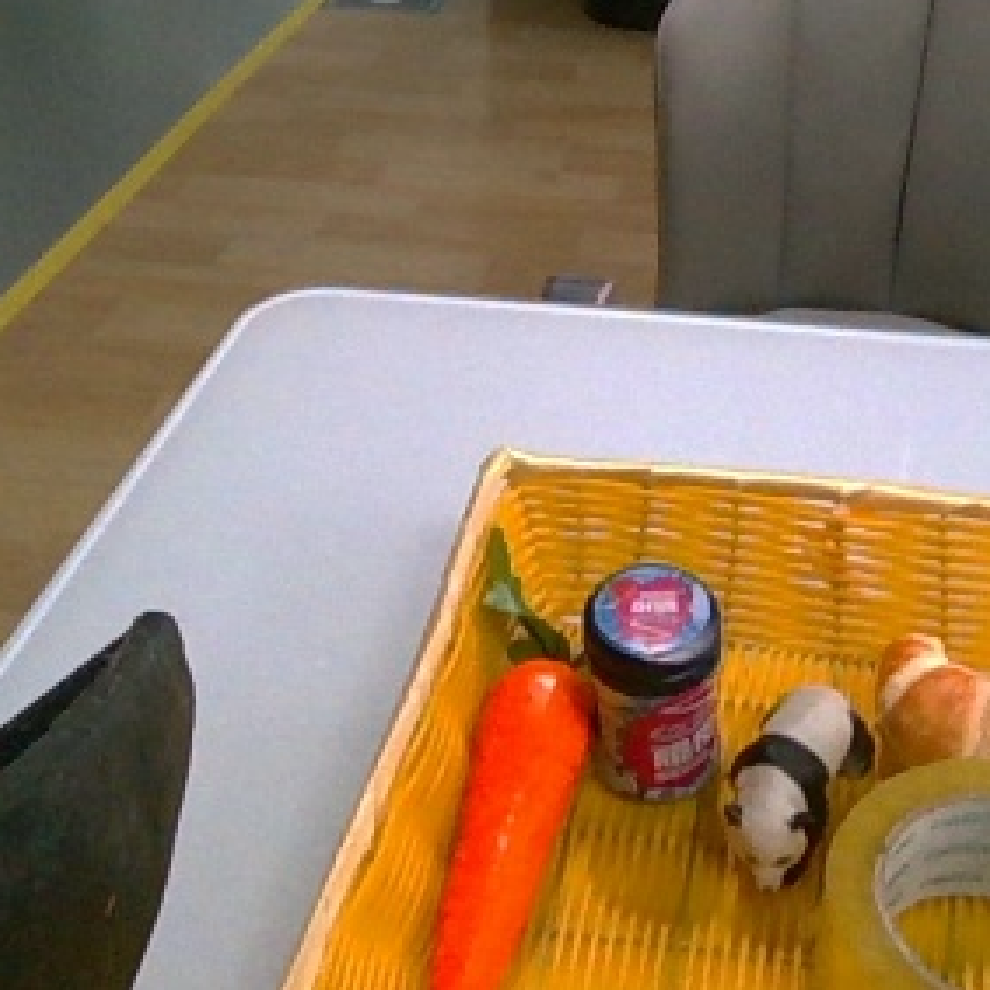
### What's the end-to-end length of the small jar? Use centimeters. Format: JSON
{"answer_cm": 8.7}

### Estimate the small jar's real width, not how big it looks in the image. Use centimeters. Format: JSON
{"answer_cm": 4.0}

